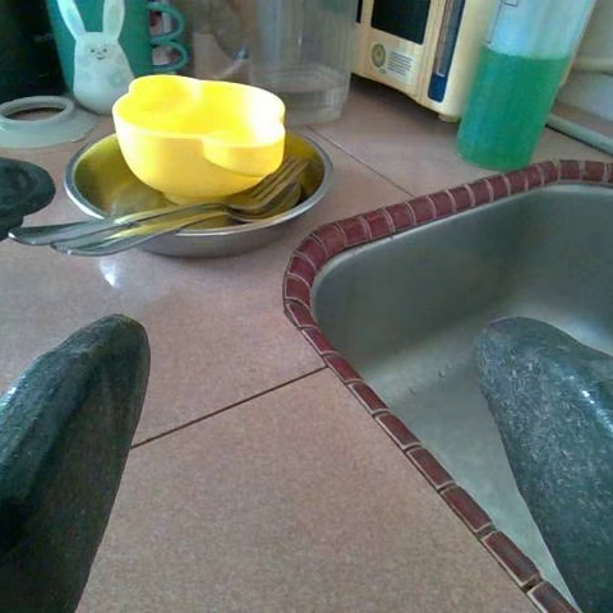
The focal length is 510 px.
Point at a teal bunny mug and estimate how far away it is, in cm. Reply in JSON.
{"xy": [104, 38], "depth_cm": 40.7}
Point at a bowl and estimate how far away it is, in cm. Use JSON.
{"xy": [198, 139], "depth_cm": 28.1}
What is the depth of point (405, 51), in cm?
43.1
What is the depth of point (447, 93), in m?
0.406
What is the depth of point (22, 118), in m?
0.438
